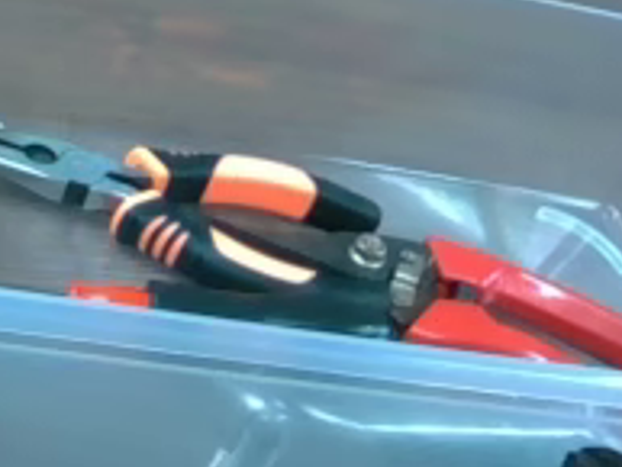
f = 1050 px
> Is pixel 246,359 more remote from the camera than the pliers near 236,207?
no
